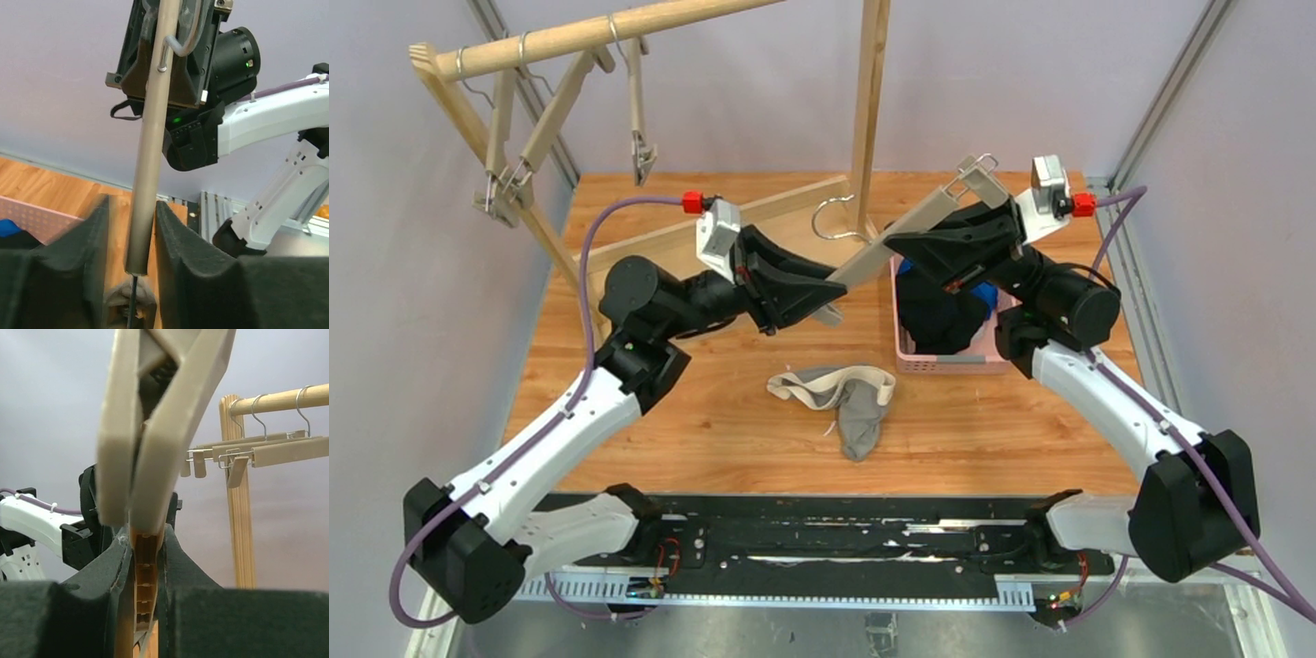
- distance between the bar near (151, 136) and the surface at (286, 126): 0.293 m
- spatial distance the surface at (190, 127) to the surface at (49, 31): 0.557 m
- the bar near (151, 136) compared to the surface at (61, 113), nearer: the bar near (151, 136)
